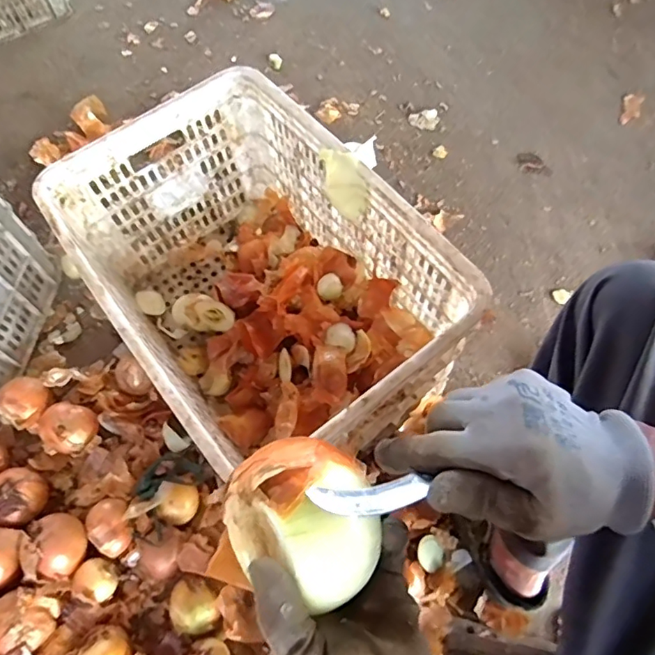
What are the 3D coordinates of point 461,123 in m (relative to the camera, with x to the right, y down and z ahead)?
(0.275, -0.418, 1.050)

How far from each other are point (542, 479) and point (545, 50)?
1081 mm

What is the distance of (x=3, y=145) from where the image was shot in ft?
3.354

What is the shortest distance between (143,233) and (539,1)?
0.977 metres

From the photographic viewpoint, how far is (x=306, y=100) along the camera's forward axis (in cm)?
109.5

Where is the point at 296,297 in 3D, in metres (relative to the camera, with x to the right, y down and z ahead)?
(-0.048, -0.046, 0.793)

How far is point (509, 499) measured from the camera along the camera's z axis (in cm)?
27.7

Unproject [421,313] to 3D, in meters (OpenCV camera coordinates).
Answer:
(0.137, -0.020, 0.746)

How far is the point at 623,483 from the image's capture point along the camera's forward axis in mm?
283

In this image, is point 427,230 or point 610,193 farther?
point 610,193

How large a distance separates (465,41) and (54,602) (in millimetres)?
1266

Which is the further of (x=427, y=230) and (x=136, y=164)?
(x=136, y=164)

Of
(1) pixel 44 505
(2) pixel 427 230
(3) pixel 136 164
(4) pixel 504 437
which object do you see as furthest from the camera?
(3) pixel 136 164

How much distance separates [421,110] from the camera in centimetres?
107.0

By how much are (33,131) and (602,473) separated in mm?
1186

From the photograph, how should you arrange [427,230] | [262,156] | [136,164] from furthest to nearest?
[136,164], [262,156], [427,230]

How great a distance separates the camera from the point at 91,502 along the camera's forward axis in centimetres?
75.6

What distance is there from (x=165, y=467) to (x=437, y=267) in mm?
478

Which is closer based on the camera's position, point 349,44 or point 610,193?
point 610,193

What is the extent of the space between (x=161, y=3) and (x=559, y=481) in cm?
139.3

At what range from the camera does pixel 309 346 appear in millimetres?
748

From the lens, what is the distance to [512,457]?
0.897 feet

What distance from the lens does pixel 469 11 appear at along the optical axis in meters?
1.153
